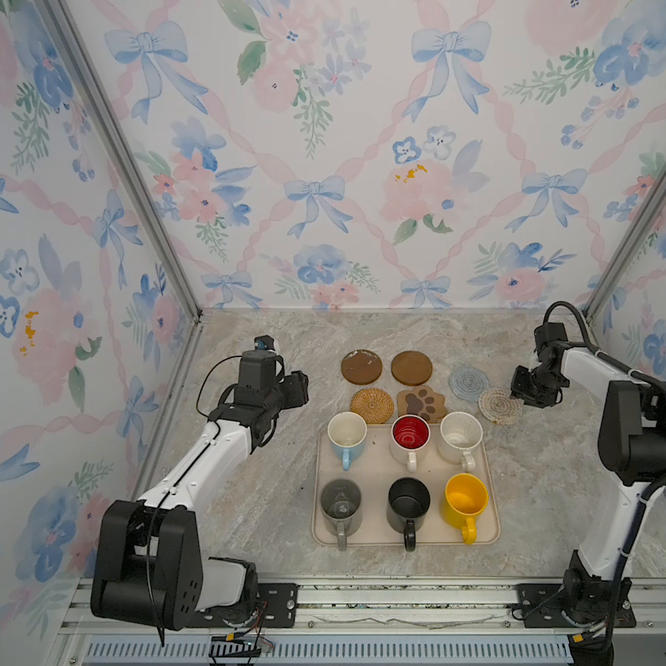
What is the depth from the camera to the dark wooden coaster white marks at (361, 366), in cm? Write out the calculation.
Opposite edges: (347, 352), (375, 381)
Actual size ~ 10.9 cm
Size in the image = sqrt((375 - 347)**2 + (381 - 352)**2) = 40 px
Focal length ~ 410 px
Depth = focal length * actual size / size in the image = 410 * 10.9 / 40 = 111.7 cm
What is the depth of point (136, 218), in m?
0.976
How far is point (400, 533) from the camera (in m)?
0.815
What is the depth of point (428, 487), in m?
0.799
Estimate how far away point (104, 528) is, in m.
0.427
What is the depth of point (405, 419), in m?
0.907
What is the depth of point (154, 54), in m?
0.767
